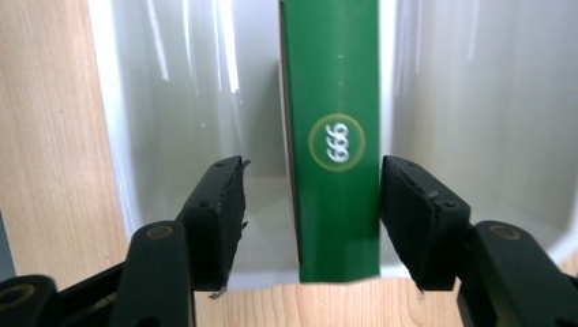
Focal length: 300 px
the green box depth value = 9.5cm
closer to camera (point 348,260 vs point 18,131) = Point 348,260
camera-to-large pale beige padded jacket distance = No large pale beige padded jacket visible
depth excess of point 426,120 over point 327,184 = 13.1cm
